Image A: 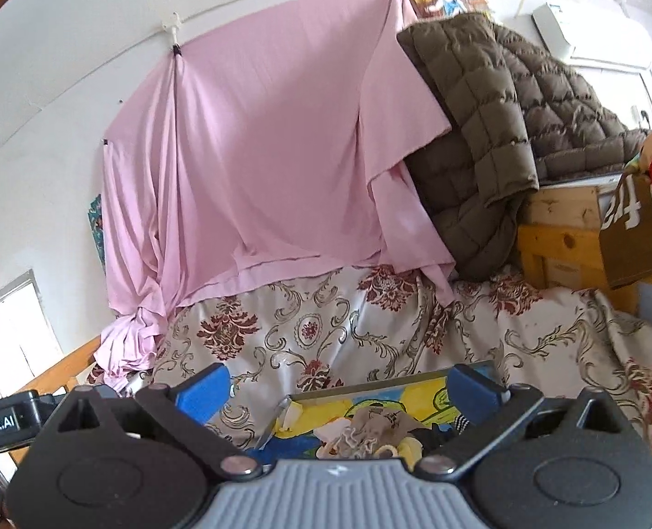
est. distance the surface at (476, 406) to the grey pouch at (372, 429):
28.4 cm
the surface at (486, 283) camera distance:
69.6 cm
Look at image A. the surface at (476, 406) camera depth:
9.4 cm
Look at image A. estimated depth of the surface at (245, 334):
72.2 cm
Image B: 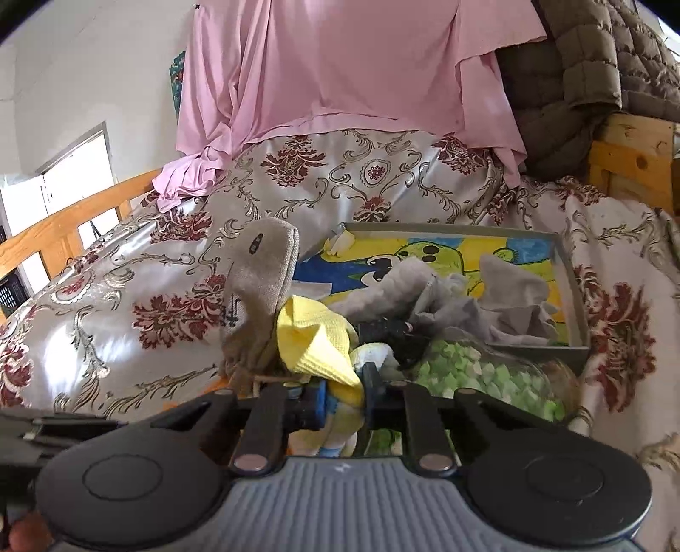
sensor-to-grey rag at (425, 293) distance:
24.8 cm
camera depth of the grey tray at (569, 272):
30.9 cm
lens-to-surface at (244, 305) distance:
21.4 cm
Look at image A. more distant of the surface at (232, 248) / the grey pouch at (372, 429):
the surface at (232, 248)
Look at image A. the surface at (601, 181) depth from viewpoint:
42.7 cm
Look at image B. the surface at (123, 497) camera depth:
3.8 cm
